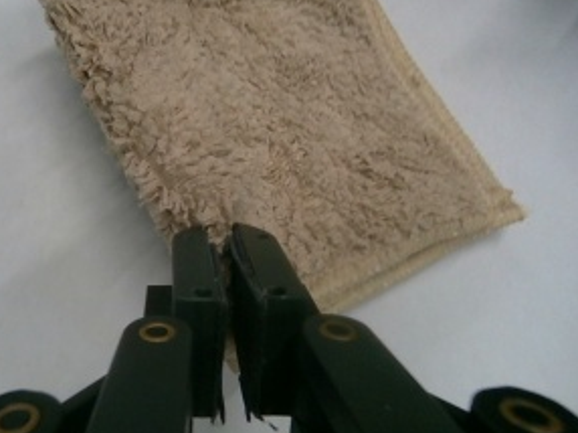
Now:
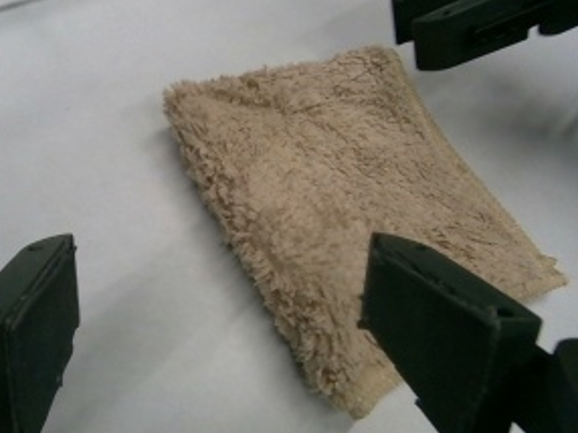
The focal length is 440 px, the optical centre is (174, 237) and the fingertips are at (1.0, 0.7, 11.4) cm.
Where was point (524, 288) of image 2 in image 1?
[460, 225]
